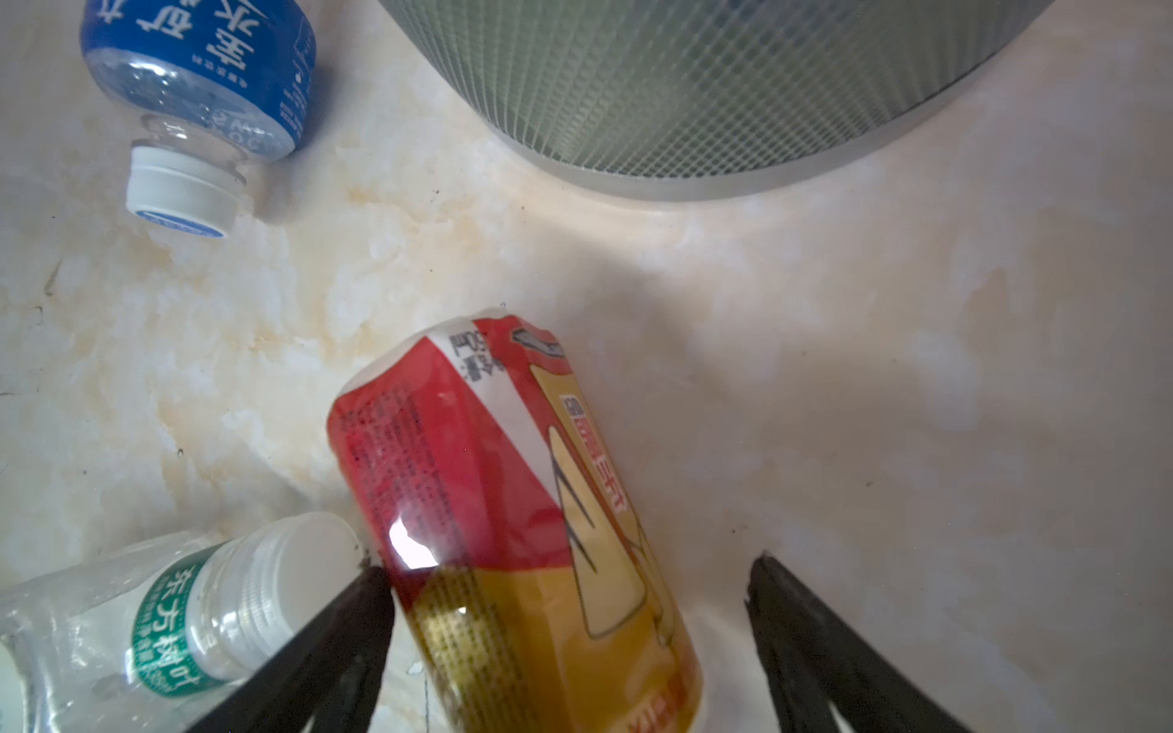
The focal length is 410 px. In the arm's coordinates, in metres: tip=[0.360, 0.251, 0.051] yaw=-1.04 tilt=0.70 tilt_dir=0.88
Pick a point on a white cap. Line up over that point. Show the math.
White cap: pixel (181, 192)
Going straight down, the gripper lands at: (565, 582)
Gap right in the picture ≈ -0.139 m
Gap up in the picture ≈ 0.111 m
Picture right, in the arm's axes = (cos(yaw), sin(yaw)) = (cos(-1.04), sin(-1.04)) = (0.506, -0.862)
Picture up, in the arm's axes = (-sin(yaw), cos(yaw)) = (0.862, 0.506)
Move = gap right × picture right + gap up × picture up = -0.139 × (0.506, -0.862) + 0.111 × (0.862, 0.506) = (0.025, 0.176) m
New position = tip + move = (0.360, 0.251) + (0.025, 0.176) = (0.385, 0.427) m
Length of the move = √(0.025² + 0.176²) = 0.178 m
Already lined up (within 0.02 m)? 0.178 ≥ 0.02, so no
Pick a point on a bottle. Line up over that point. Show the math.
Bottle: pixel (209, 65)
Going straight down, the gripper lands at: (565, 582)
Gap right in the picture ≈ -0.118 m
Gap up in the picture ≈ 0.146 m
Picture right, in the arm's axes = (cos(yaw), sin(yaw)) = (cos(-1.04), sin(-1.04)) = (0.506, -0.862)
Picture up, in the arm's axes = (-sin(yaw), cos(yaw)) = (0.862, 0.506)
Move = gap right × picture right + gap up × picture up = -0.118 × (0.506, -0.862) + 0.146 × (0.862, 0.506) = (0.066, 0.176) m
New position = tip + move = (0.360, 0.251) + (0.066, 0.176) = (0.426, 0.427) m
Length of the move = √(0.066² + 0.176²) = 0.188 m
Already lined up (within 0.02 m)? 0.188 ≥ 0.02, so no
